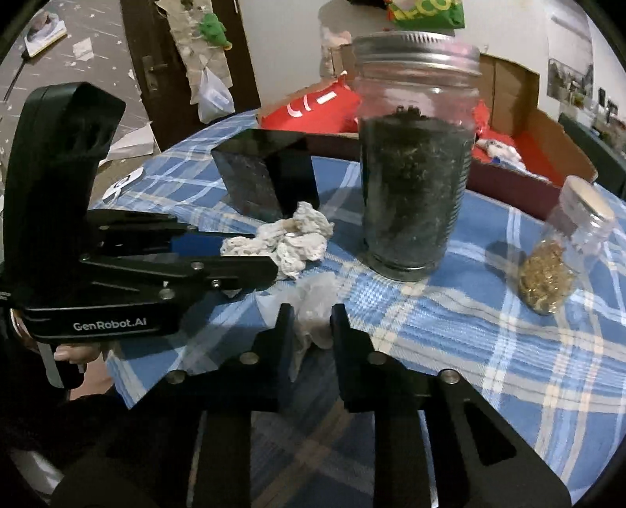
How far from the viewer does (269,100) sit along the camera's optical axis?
1.442 m

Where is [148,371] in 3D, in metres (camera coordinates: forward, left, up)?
(0.111, 0.101, -0.073)

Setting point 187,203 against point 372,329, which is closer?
point 372,329

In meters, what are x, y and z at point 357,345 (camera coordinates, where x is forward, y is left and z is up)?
(0.087, -0.017, -0.035)

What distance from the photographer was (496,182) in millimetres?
152

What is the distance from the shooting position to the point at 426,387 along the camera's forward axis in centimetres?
6.5

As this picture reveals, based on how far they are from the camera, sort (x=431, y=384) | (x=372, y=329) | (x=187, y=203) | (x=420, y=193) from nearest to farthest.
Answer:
1. (x=431, y=384)
2. (x=420, y=193)
3. (x=372, y=329)
4. (x=187, y=203)

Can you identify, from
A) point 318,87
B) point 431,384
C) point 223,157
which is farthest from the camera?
point 318,87

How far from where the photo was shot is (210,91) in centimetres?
99.9

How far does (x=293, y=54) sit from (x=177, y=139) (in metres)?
0.854

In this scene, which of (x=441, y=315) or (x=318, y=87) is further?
(x=318, y=87)

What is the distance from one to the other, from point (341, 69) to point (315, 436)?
506 millimetres

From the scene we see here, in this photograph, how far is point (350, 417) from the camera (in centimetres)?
9.0

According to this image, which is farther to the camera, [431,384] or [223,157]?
[223,157]

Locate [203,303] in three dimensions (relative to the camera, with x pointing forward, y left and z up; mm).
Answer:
(145, 71, -32)

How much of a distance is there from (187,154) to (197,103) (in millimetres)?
1074

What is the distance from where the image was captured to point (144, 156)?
89.5 cm

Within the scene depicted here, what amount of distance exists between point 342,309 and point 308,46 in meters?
1.519

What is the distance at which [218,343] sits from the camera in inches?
4.88

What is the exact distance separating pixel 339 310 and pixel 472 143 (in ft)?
0.325

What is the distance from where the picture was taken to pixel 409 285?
133 mm

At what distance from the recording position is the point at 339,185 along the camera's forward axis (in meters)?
0.211

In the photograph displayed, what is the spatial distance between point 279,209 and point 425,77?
4.89 inches
